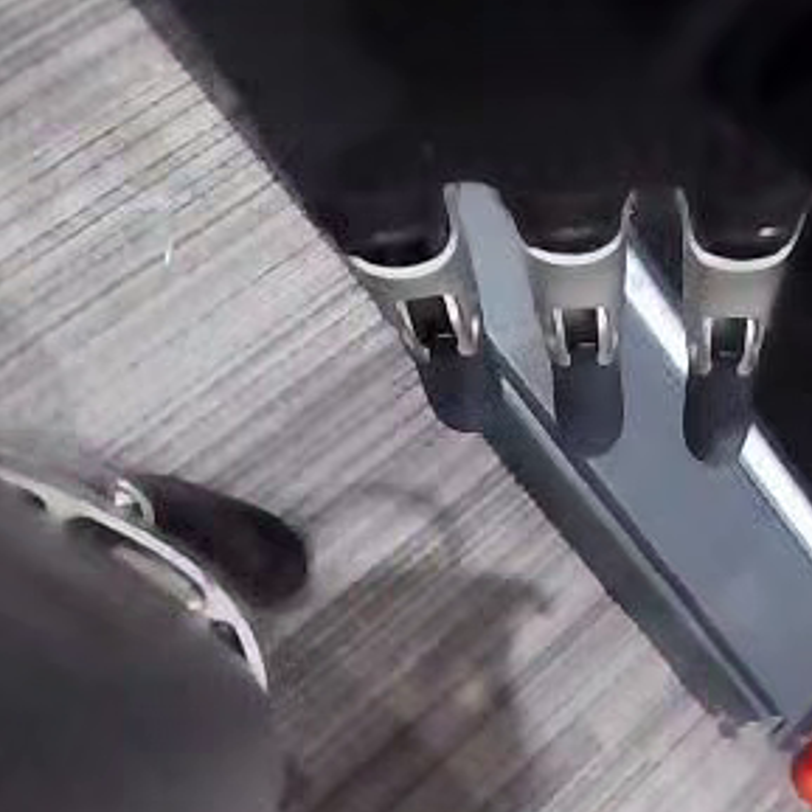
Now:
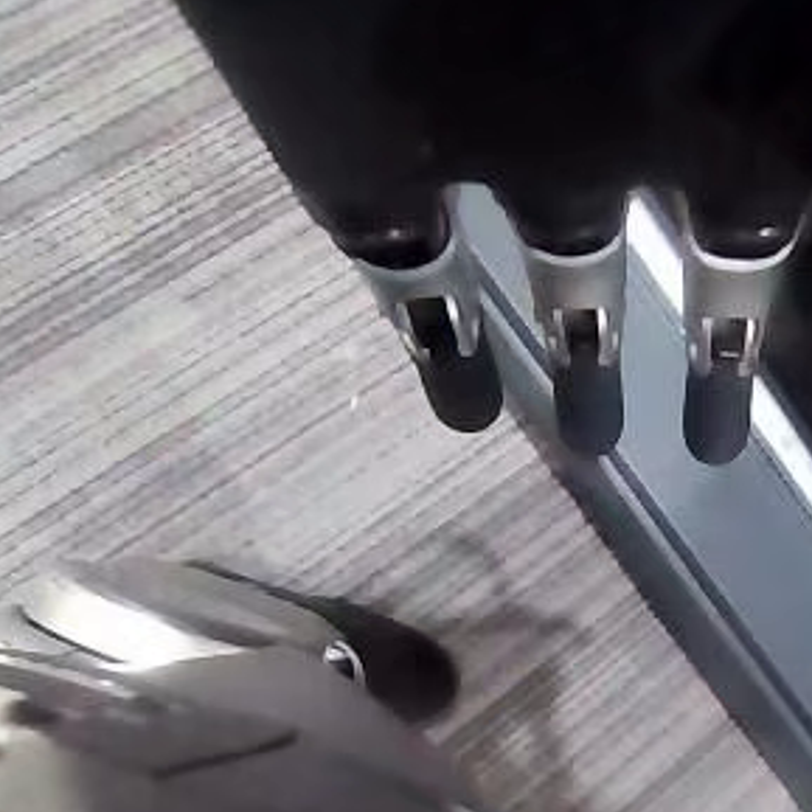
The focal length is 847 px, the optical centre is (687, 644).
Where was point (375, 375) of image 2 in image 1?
[190, 225]
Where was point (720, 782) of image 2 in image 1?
[601, 658]
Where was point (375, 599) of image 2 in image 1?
[209, 476]
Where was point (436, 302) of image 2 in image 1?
on the gripper
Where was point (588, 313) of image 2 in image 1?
on the gripper
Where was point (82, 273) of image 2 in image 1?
out of view
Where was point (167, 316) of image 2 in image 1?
out of view
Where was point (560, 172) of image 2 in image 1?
on the gripper
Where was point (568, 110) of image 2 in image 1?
on the gripper
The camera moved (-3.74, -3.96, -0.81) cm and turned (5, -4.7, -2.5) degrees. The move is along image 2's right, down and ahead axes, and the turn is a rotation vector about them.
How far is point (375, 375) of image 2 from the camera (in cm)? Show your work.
Same point in image 1: (190, 225)
Lens distortion: small
Without the rotation = (190, 225) rotated by (-5, 4.7, 2.5) degrees = (311, 310)
Shift in y = 310 − 375 = -65 px
Pixels from centre = 310 − 644 = -334 px
Depth = (focal length × move down − pixels from centre × move ahead) ÷ shift = (847 × (-3.96) − (-334) × (-0.81)) ÷ (-65) = (-3354.12 − 270.54) ÷ (-65) = -3624.66 ÷ (-65) = 55.8 cm
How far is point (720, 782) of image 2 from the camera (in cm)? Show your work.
Same point in image 1: (601, 658)
Lens distortion: small
Without the rotation = (601, 658) rotated by (-5, 4.7, 2.5) degrees = (668, 730)
Shift in x = 668 − 720 = -52 px
Pixels from centre = 668 − 687 = -19 px
Depth = (focal length × move right − pixels from centre × move ahead) ÷ shift = (847 × (-3.74) − (-19) × (-0.81)) ÷ (-52) = (-3167.78 − 15.39) ÷ (-52) = -3183.17 ÷ (-52) = 61.2 cm
